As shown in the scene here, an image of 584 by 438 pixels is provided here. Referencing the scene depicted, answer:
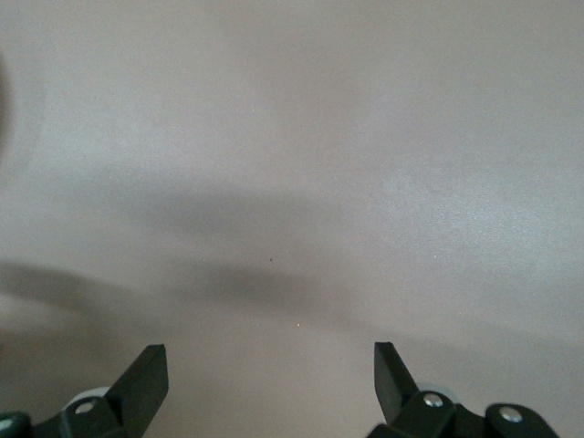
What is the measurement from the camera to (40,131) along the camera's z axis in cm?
31.2

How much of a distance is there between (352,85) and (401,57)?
1.70 inches

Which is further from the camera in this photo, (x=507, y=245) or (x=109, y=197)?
(x=109, y=197)

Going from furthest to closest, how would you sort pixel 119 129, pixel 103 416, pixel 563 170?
1. pixel 119 129
2. pixel 563 170
3. pixel 103 416

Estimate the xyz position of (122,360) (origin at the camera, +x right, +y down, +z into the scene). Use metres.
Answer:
(-0.152, 0.125, 0.311)

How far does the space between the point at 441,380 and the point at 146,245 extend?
0.268 metres

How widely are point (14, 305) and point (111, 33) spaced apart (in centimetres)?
26.0

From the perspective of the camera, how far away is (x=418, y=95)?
273mm

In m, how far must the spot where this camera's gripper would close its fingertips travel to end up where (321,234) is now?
0.135

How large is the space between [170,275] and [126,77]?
0.174 metres

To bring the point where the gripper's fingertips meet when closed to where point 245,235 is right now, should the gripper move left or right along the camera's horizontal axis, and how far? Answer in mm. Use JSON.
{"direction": "left", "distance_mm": 30}

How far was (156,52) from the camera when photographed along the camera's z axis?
0.297 metres

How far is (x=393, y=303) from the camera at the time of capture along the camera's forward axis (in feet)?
0.922

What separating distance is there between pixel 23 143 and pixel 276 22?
24.9 cm

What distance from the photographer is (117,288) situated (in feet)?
1.015

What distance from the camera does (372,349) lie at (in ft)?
0.932

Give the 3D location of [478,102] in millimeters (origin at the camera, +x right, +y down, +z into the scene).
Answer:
(141, -90, 268)

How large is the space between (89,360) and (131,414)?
244mm

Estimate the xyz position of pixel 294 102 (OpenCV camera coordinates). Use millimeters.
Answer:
(0, -95, 285)

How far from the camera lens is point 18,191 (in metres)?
0.317

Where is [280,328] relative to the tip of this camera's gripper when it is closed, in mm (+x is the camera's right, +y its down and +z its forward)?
(-1, 30, 129)

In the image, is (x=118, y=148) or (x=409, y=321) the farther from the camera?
(x=118, y=148)

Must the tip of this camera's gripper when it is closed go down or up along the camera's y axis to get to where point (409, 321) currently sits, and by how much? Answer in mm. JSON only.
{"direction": "down", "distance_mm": 21}

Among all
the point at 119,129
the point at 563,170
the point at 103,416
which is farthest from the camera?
the point at 119,129

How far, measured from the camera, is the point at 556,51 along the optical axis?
260mm

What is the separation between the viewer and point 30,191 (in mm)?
316

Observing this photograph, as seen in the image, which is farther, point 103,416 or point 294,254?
point 294,254
